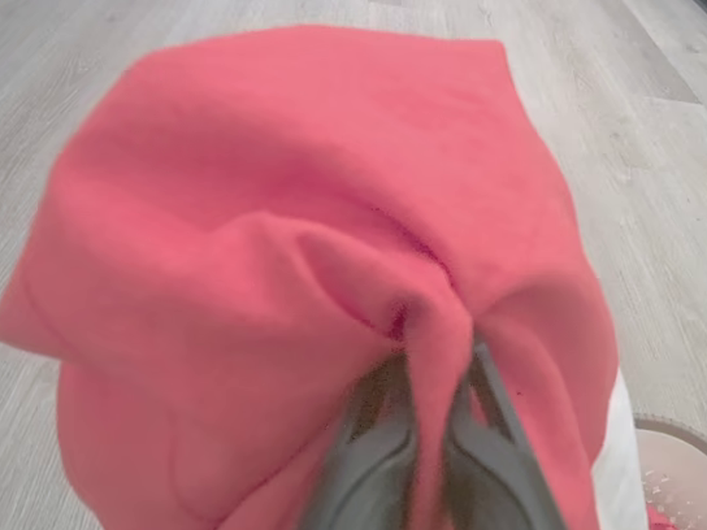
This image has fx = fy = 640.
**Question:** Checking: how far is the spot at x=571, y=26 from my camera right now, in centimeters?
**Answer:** 158.4

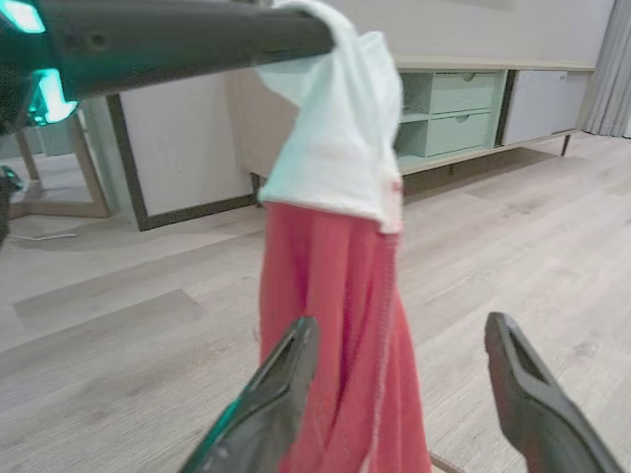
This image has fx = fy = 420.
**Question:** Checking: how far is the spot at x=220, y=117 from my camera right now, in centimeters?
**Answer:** 152.6

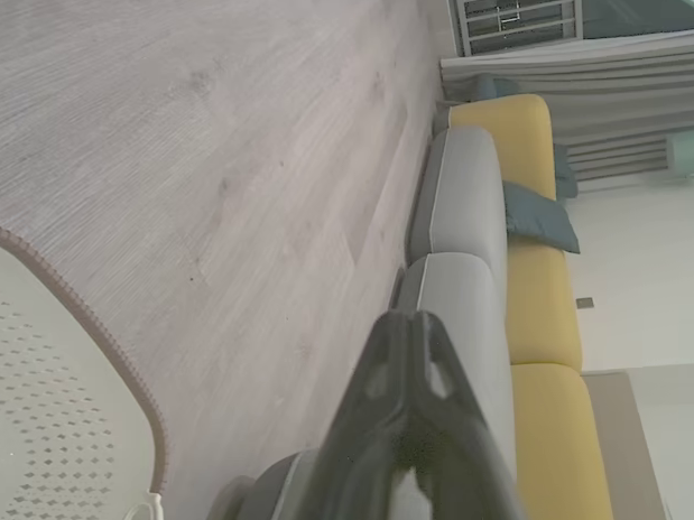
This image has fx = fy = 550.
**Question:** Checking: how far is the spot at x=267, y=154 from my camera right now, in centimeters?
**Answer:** 115.4

